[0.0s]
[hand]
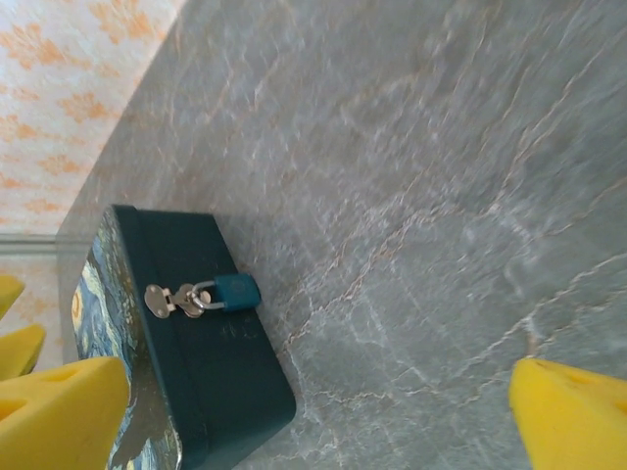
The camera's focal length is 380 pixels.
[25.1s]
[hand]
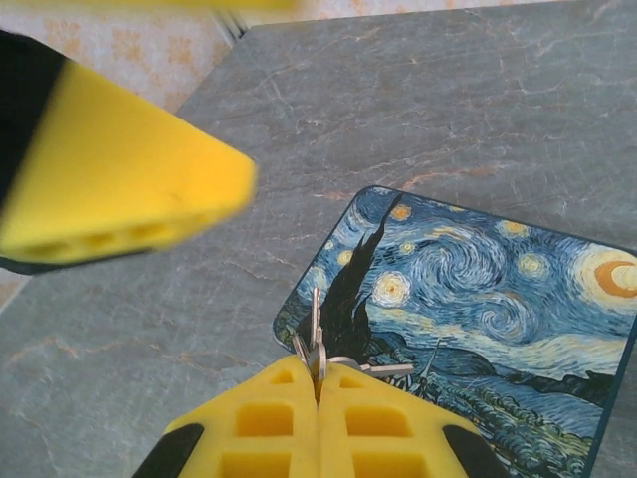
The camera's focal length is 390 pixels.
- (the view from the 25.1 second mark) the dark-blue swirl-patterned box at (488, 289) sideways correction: 8.8 centimetres to the right
